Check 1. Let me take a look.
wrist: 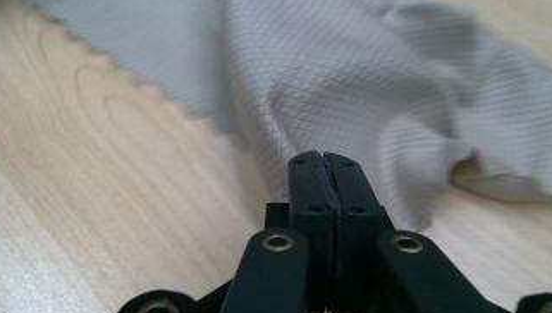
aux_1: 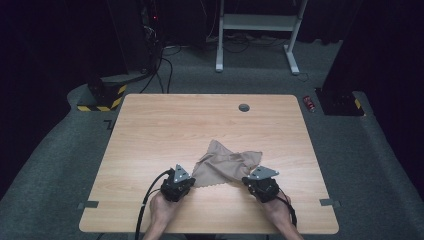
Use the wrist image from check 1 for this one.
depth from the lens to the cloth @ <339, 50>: 15.3 cm
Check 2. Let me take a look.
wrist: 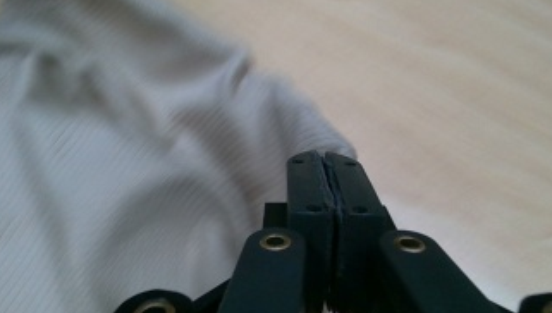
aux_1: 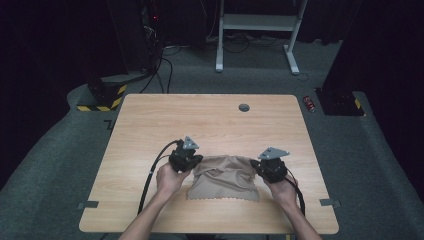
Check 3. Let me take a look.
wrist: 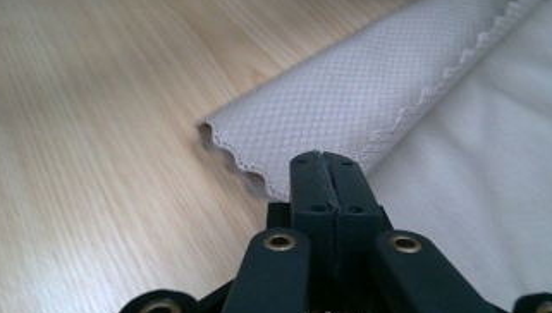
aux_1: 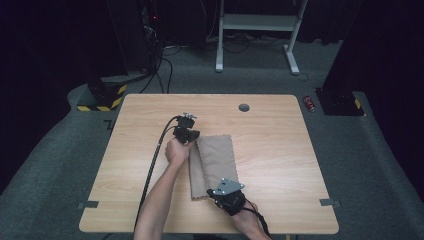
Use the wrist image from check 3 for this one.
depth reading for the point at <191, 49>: 18.4 cm
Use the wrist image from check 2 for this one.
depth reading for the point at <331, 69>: 20.9 cm
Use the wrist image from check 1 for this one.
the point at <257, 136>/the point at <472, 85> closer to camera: the point at <257, 136>
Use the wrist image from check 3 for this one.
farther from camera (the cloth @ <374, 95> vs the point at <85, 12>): the point at <85, 12>
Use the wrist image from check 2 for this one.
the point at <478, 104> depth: 20.0 cm
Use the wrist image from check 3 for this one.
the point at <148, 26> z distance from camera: 19.3 cm
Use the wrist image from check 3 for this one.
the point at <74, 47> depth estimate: 18.3 cm
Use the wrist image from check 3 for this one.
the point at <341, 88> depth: 14.4 cm
